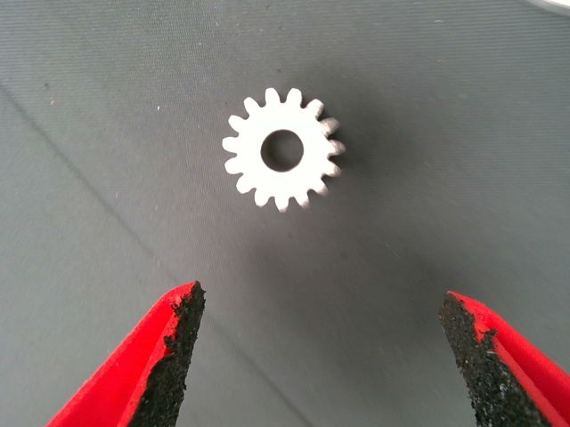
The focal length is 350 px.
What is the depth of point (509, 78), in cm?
13.1
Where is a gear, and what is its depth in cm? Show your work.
Position in the image: (278, 116)
Edge pixels: (254, 187), (317, 100)
Apparent span = sqrt((317 - 254)^2 + (187 - 100)^2) = 107 px
Actual span: about 3.7 cm
Distance from the camera = focal length * actual span / apparent span = 350 * 3.7 / 107 = 12.1 cm
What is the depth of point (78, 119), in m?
0.144
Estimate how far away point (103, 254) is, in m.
0.159
